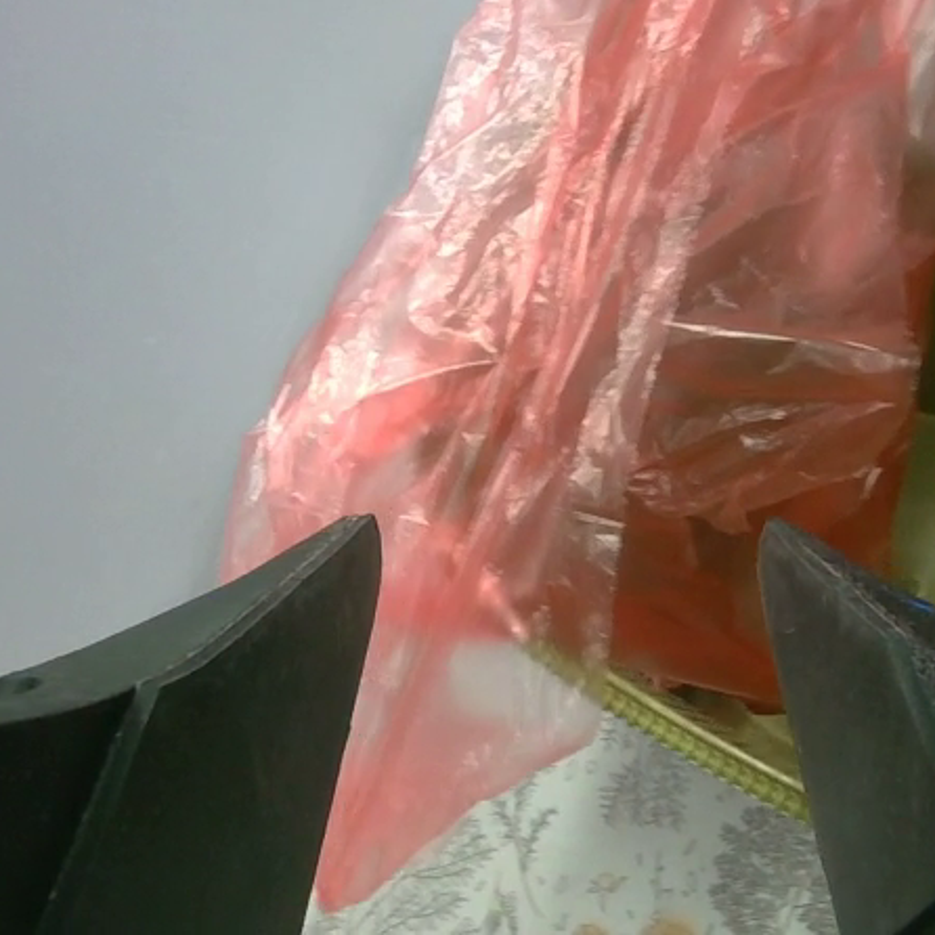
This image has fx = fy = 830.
The trash bag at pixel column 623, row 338 sits 1.7 inches from the gripper's fingertips.
